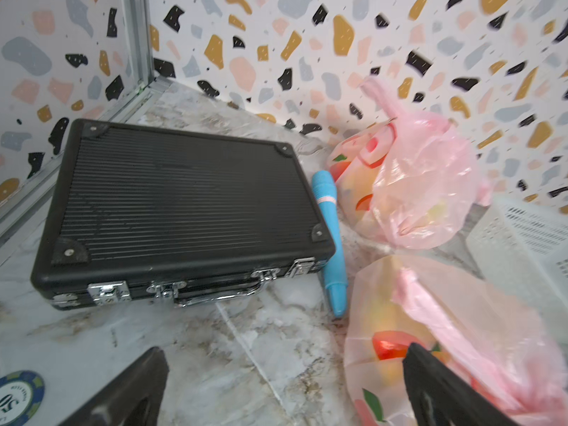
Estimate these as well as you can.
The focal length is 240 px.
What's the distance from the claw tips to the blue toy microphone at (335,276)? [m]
0.234 metres
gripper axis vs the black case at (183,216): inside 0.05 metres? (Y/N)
N
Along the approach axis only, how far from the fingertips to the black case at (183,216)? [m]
0.166 metres
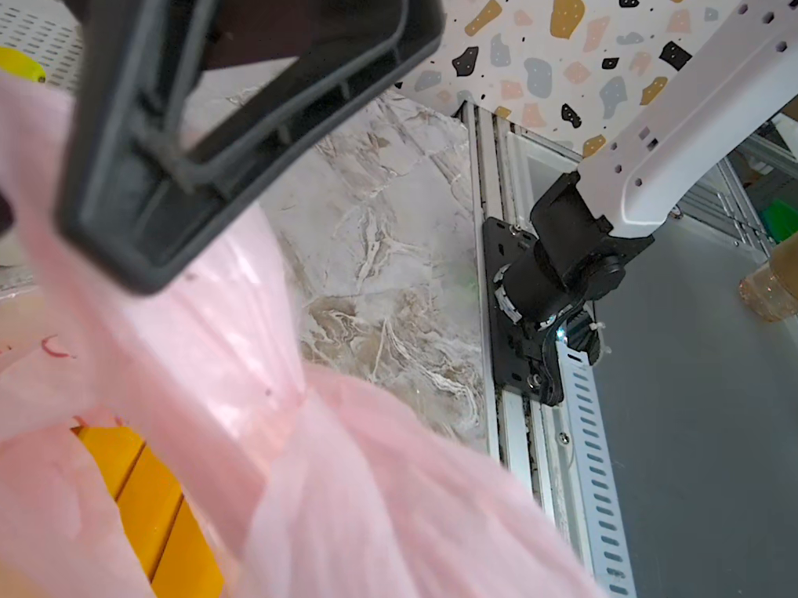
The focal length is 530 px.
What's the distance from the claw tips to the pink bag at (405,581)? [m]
0.035 metres
